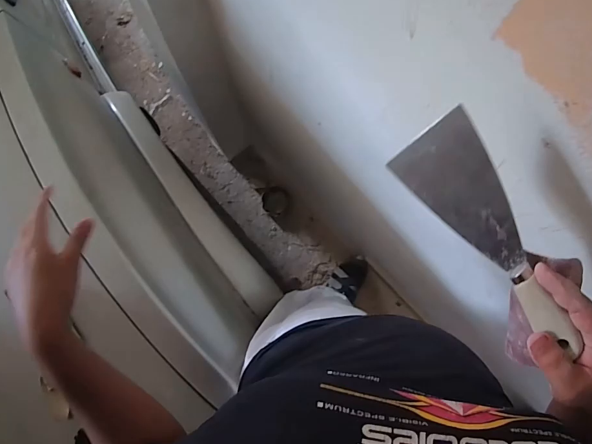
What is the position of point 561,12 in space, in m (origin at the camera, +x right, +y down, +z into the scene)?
(0.148, -0.123, 0.169)

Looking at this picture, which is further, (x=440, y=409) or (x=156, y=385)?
(x=156, y=385)

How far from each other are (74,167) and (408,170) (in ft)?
1.95

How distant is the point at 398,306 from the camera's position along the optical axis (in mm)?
1380

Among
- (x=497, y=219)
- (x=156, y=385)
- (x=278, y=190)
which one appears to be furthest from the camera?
(x=278, y=190)

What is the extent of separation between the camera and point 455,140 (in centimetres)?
24.7

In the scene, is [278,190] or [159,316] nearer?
[159,316]

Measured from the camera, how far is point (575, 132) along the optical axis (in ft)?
0.75

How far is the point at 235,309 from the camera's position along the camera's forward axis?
0.75 meters

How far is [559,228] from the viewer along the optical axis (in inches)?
13.04

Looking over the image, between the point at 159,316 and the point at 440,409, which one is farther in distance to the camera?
the point at 159,316

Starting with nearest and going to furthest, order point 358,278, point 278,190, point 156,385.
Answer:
point 156,385 < point 358,278 < point 278,190

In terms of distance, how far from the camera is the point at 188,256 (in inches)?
28.68

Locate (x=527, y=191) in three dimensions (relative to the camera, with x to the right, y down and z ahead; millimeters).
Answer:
(218, -28, 332)

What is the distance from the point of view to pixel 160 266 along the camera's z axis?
2.133 ft

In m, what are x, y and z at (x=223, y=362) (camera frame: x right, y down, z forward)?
(-0.125, 0.226, 0.614)

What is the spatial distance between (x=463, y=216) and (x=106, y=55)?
79.94 inches

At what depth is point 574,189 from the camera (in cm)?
26.9

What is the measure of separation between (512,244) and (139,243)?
57.5 centimetres

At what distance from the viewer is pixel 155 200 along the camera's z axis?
752mm

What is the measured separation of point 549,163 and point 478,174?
0.09 meters

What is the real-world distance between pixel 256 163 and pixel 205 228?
37.43 inches

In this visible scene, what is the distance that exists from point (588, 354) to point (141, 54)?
212.2 centimetres
